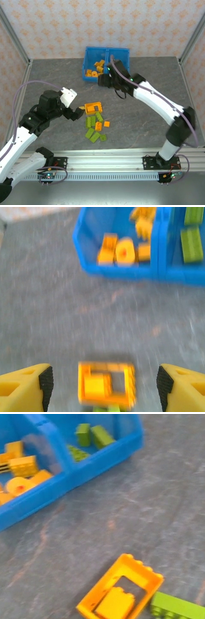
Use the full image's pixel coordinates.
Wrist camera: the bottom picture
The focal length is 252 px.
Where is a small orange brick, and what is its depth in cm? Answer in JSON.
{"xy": [115, 608], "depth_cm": 30.7}
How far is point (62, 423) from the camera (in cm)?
56.8
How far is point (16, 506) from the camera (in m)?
0.385
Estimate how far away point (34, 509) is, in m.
0.412
